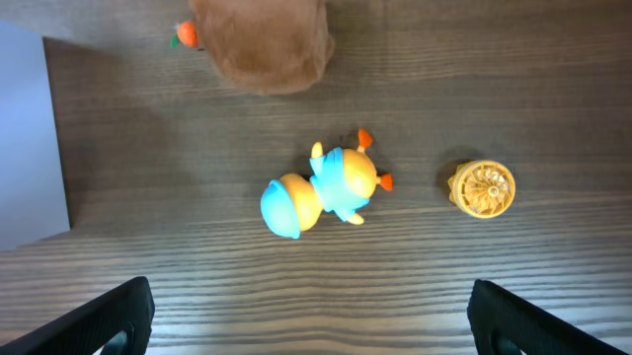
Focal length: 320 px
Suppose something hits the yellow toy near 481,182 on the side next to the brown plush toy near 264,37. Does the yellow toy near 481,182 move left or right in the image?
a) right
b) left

a

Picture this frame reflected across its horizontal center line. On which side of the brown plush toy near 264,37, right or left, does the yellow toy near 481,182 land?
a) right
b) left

a

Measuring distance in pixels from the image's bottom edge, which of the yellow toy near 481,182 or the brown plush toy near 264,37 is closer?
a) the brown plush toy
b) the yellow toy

b

